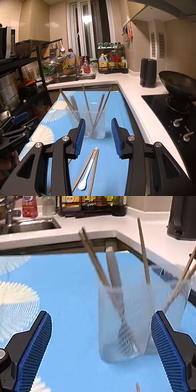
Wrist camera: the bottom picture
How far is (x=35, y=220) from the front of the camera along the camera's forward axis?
3.833ft

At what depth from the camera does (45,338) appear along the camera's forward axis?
0.353 ft

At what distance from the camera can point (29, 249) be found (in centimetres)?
83.0

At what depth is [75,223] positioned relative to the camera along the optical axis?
1.022 meters

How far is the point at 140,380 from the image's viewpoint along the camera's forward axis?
0.309 metres

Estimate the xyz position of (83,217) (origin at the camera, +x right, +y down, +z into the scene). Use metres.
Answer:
(-0.088, -0.452, 1.166)

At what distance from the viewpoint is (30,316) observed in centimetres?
44.1

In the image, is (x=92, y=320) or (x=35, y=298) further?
(x=35, y=298)

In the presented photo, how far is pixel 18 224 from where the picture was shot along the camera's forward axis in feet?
3.675

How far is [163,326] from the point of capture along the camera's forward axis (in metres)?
0.104

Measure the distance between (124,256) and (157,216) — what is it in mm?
499

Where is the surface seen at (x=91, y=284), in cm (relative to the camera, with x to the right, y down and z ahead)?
(-1.7, -2.6, 56.3)

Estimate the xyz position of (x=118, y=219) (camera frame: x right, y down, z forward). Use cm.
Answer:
(11.9, -42.6, 112.3)

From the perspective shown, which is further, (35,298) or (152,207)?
(152,207)

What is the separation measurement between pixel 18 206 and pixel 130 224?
723mm

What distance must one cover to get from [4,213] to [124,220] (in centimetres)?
74.7

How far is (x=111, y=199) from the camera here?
1208 mm

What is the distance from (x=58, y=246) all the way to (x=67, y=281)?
0.353m

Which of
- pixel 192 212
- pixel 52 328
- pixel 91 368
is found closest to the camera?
pixel 91 368

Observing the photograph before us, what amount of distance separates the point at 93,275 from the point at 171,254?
27.1cm

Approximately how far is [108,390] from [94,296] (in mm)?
266

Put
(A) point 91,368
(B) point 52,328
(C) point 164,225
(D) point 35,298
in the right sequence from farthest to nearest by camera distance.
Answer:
(C) point 164,225, (D) point 35,298, (B) point 52,328, (A) point 91,368
